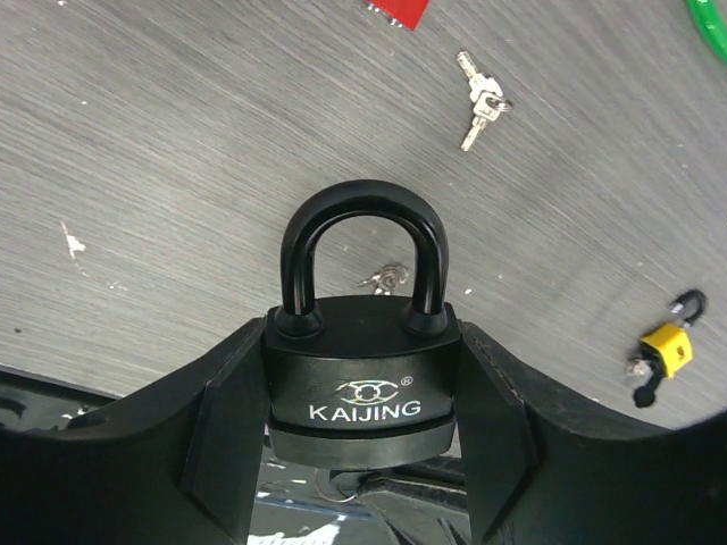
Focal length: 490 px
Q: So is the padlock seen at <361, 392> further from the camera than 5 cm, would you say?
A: yep
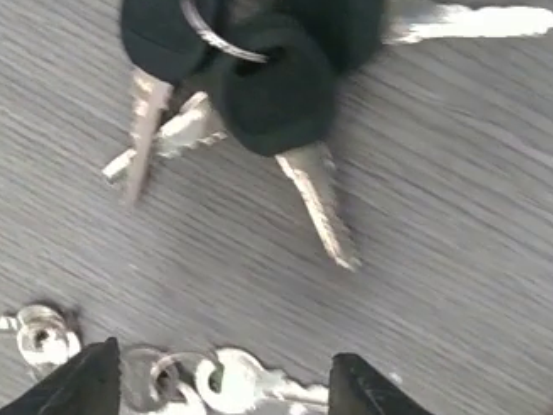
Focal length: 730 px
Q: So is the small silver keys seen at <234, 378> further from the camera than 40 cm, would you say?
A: nope
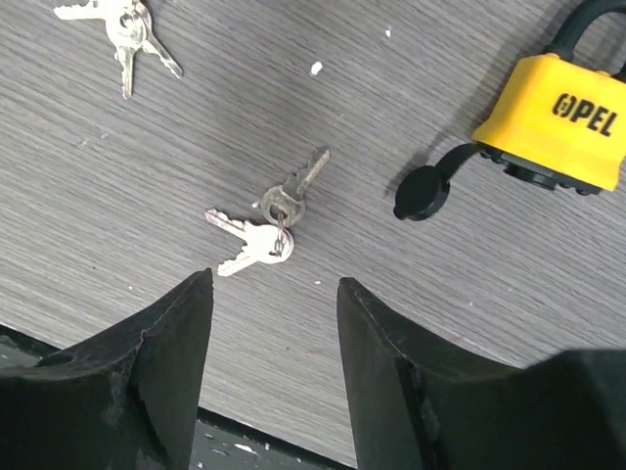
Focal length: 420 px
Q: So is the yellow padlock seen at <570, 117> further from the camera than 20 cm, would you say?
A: nope
